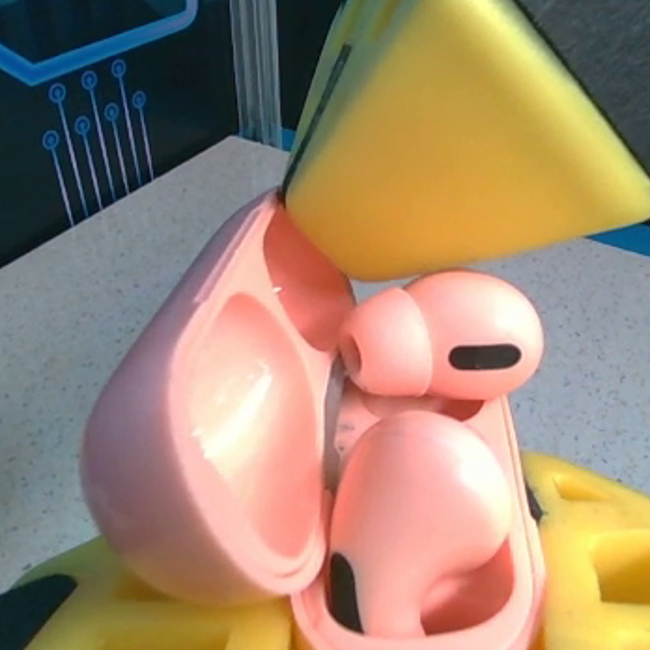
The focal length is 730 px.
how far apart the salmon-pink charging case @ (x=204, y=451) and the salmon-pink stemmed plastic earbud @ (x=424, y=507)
roughly 0.019 m
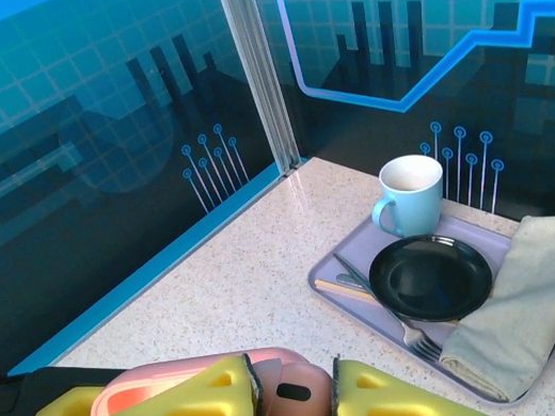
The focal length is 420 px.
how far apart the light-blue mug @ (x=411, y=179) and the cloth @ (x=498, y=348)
roughly 0.253 m
